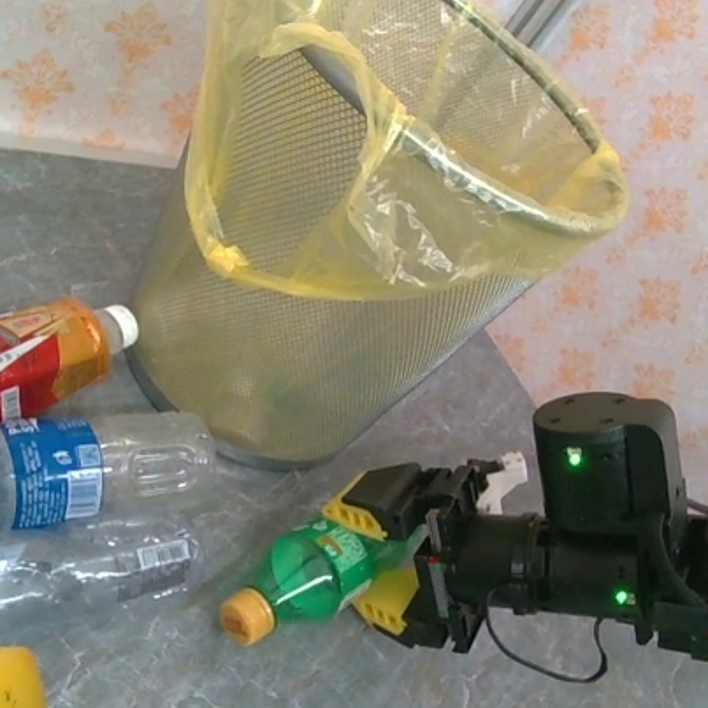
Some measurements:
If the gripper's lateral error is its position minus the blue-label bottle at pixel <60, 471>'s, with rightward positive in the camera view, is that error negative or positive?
positive
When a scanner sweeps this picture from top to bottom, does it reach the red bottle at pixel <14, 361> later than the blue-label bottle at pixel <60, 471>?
no
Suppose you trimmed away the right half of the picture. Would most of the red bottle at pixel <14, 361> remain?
yes
